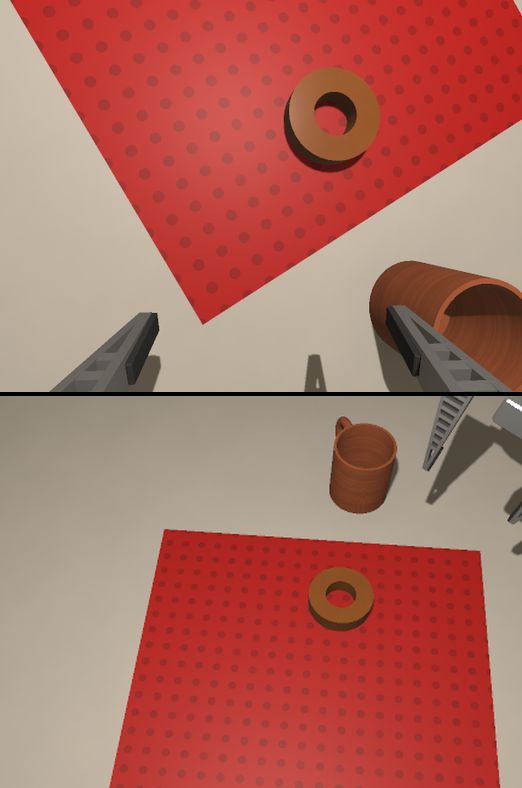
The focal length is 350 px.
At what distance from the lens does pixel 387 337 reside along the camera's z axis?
0.781ft

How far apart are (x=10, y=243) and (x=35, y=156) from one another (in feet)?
0.19

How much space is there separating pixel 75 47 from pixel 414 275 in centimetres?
27.8

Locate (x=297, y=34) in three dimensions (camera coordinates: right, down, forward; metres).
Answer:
(0.029, -0.125, 0.263)

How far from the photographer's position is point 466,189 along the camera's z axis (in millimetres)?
275

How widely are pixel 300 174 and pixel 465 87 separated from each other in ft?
0.53

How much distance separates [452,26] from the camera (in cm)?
28.1

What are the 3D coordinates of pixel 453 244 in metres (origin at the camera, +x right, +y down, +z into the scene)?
(0.154, 0.038, 0.271)

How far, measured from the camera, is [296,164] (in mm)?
257

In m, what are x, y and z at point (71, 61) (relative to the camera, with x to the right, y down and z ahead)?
(-0.130, -0.093, 0.240)

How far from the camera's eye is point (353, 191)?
0.858 feet

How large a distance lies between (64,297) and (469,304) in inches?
10.95

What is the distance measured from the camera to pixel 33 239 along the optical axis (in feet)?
0.76

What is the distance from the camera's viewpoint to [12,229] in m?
0.23

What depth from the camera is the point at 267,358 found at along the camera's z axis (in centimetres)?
24.7

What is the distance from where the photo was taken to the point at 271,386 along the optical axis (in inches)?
9.68

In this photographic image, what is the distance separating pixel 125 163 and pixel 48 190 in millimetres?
52

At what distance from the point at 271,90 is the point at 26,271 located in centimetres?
20.7
